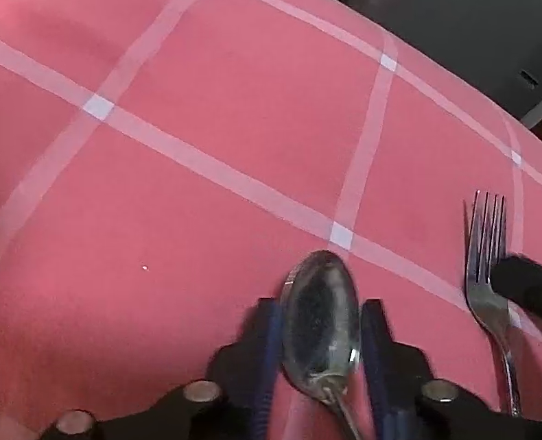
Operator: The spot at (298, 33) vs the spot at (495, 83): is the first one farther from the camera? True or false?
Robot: false
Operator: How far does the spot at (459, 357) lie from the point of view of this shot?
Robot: I'd say 6.0 in.
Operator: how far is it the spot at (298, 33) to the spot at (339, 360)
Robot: Around 6.0 in, point to point.
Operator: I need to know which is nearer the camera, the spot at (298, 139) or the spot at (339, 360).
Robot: The spot at (339, 360) is closer.
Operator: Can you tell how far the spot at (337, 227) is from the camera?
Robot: About 6.2 in.
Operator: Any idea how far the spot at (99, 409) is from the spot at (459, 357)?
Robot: It's about 5.2 in.
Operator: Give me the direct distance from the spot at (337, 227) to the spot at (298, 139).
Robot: I get 1.5 in.
